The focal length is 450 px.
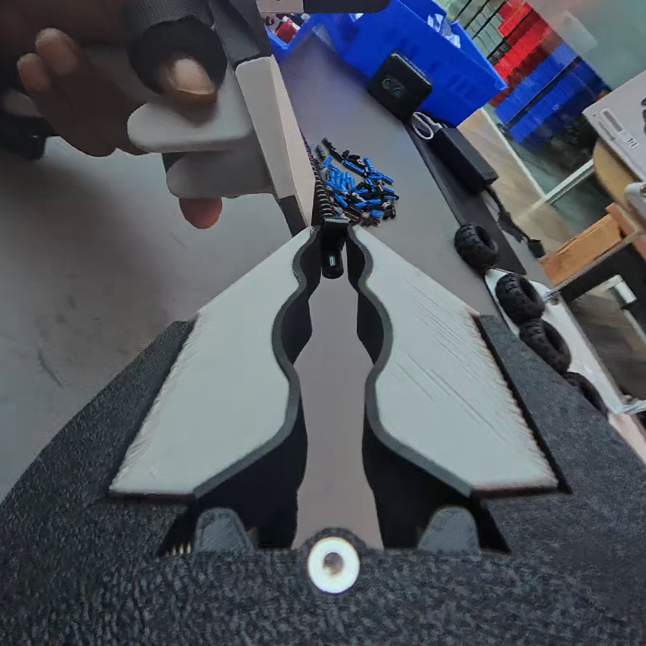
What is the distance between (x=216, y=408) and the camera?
7.8cm

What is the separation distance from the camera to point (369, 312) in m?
0.103

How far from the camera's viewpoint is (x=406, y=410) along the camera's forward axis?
0.077 m

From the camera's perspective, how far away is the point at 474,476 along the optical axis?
6.7 centimetres

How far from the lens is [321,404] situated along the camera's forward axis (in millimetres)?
257

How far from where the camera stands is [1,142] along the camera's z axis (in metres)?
0.220

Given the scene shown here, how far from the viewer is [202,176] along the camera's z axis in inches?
7.37

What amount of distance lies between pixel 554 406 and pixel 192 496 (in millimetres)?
59

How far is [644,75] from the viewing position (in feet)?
1.207

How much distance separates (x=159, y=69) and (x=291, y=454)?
0.150m

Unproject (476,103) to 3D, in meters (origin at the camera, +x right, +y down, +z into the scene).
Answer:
(0.257, -0.366, 0.700)

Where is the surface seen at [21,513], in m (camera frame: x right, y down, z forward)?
(-0.040, 0.025, 0.065)

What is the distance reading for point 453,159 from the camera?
0.606 metres

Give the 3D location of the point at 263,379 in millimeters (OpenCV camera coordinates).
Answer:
(-10, 10, 83)
